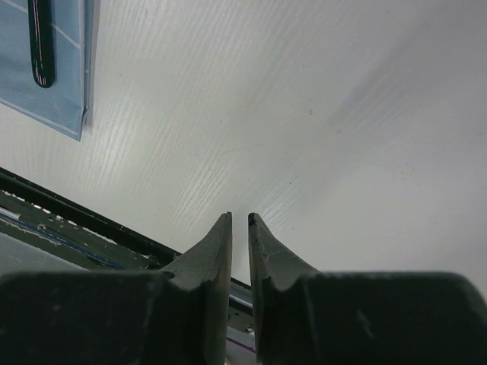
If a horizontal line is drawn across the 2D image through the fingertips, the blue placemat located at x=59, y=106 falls above it.
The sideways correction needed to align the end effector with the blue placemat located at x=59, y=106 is 6 in to the left.
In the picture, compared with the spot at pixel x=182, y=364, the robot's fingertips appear higher.
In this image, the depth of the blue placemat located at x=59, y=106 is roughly 10 in.
